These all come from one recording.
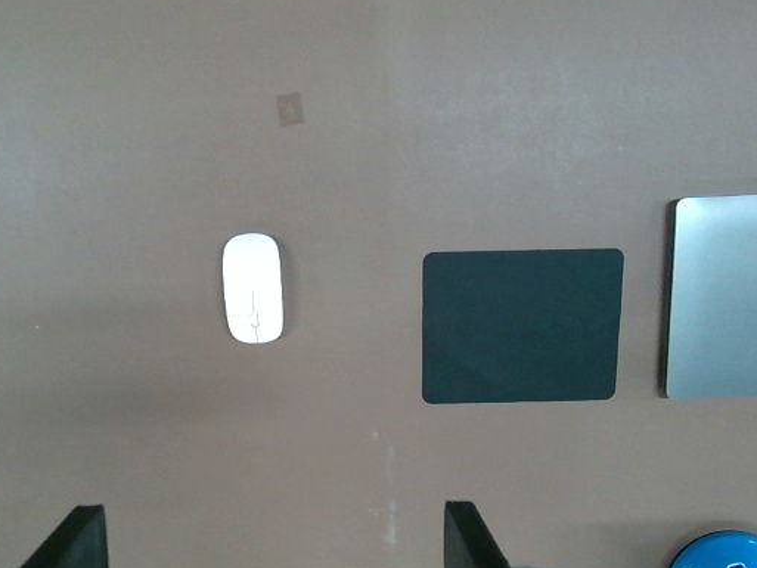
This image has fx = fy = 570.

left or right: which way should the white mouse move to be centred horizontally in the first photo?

right

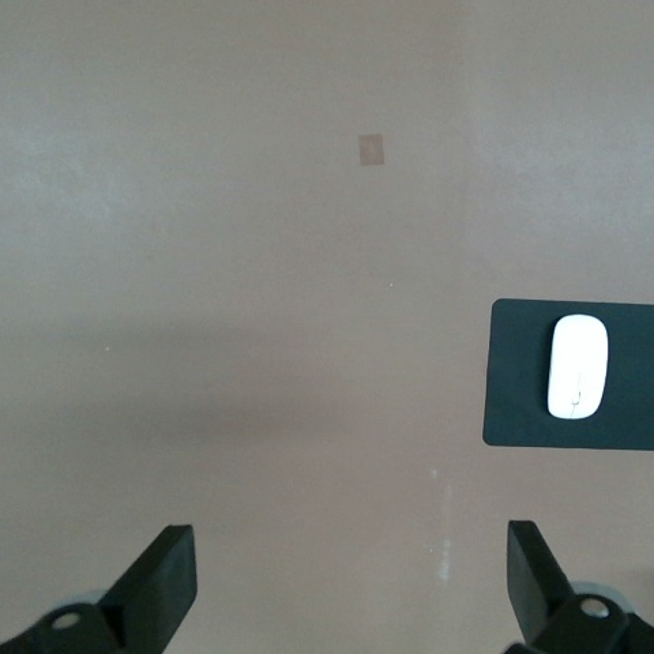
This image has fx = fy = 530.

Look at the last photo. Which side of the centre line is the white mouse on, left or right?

right

